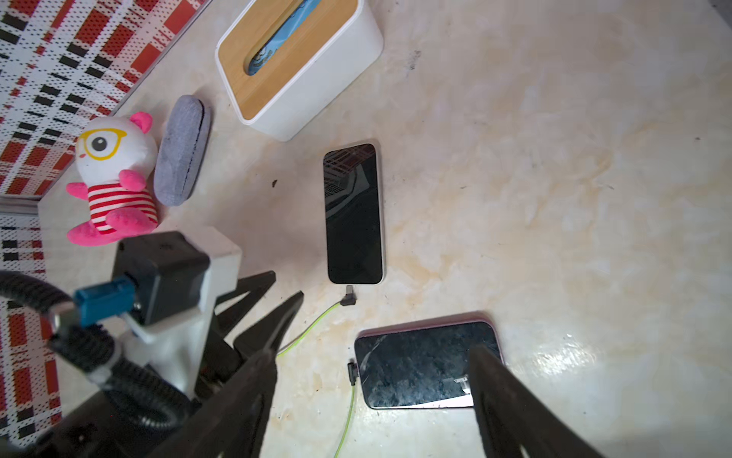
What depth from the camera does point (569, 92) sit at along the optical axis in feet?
0.759

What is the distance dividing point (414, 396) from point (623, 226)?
235 millimetres

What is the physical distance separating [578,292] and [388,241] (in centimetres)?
17.5

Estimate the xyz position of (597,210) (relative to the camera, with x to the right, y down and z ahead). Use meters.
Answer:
(0.195, -0.012, 0.219)

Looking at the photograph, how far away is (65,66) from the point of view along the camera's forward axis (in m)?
0.467

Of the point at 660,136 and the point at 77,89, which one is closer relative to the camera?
the point at 660,136

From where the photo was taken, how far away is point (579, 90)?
228 mm

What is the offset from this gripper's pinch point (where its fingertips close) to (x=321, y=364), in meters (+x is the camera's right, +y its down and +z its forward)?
(-0.058, 0.107, 0.216)

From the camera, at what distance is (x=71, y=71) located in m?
0.478

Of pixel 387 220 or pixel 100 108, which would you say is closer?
pixel 387 220

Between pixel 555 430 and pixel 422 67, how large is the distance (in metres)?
0.305

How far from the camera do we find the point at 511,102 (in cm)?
24.9

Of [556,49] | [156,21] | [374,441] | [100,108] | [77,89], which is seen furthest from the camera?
[100,108]

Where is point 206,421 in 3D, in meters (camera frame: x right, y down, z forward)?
(-0.040, 0.045, 0.063)

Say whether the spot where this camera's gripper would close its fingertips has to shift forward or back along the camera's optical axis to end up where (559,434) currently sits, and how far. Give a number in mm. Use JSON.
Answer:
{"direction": "back", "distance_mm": 36}

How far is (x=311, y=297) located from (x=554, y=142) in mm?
299

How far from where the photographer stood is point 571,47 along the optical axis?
0.764ft

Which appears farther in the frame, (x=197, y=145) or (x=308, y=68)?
(x=197, y=145)

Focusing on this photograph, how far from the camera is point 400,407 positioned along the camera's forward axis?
269mm

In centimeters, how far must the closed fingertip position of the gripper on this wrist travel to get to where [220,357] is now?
12.9

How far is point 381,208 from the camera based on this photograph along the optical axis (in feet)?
0.947

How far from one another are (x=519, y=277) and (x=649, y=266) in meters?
0.092

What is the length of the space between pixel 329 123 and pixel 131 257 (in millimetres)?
254

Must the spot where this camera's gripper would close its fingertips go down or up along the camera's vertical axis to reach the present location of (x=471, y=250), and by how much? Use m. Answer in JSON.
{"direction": "up", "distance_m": 0.027}

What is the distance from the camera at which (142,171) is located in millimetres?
410

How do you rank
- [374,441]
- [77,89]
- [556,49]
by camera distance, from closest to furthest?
[556,49] < [374,441] < [77,89]

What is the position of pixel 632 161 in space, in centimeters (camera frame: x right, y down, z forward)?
(21.8, -4.9, 21.2)
